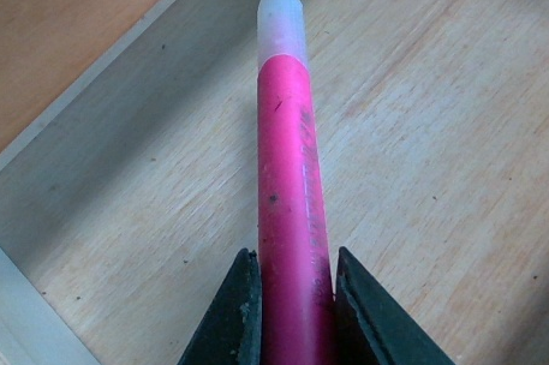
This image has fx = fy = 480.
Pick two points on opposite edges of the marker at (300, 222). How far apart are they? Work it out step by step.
Physical size ≈ 1.5 cm
Endpoints: (258, 223), (324, 222)
Size in the image = √((324 - 258)² + (223 - 222)²) = 66 px
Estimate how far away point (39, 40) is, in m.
0.122
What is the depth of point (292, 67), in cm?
13.7
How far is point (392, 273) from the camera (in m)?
0.196
